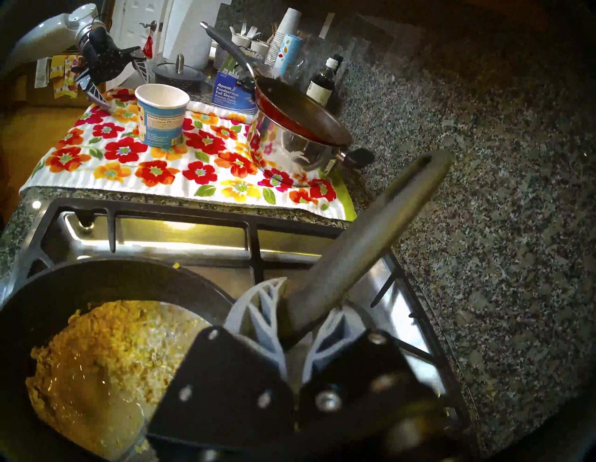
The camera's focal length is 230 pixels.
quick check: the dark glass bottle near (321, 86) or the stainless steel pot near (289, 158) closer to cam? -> the stainless steel pot
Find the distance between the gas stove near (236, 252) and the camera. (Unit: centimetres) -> 27.6 cm
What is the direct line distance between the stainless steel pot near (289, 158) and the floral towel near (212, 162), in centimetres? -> 13.6 cm
